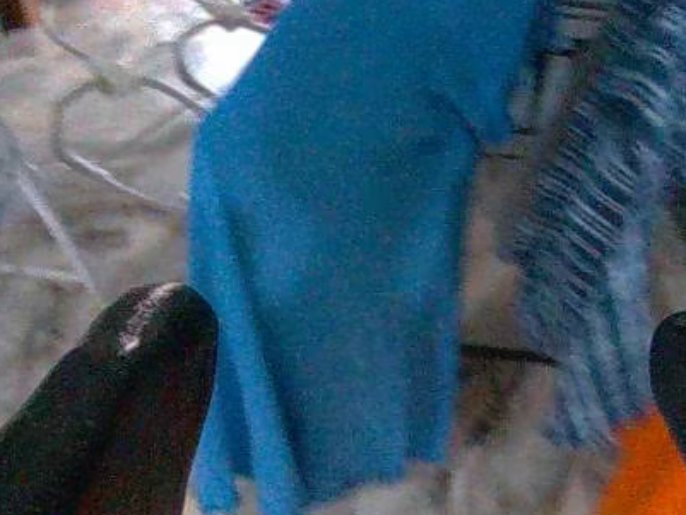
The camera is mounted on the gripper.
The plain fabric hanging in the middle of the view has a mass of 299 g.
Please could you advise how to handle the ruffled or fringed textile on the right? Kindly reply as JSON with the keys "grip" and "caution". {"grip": "pinch a gathered fold gently", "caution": "avoid snagging or pulling the loose strands"}
Which is further into the scene, point (519, 2) or point (642, 108)? point (519, 2)
For this image, determine the depth of point (408, 55). Use mm. Leave out the unit. 479
How far is the spot near (358, 173) from me, looking through this camera in mm? Leave out the unit. 495
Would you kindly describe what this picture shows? A blurry close-up shows a plain blue piece of fabric between two dark gripper fingers, with pale wire loops on the left, a ruffled or fringed blue-grey textile on the right and a patch of orange at the lower right.
What's the distance to point (466, 47) from the camera position in mm? Leave out the unit. 502
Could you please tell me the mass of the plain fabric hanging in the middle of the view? 299 g
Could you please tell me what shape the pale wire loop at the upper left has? Roughly a heart shape
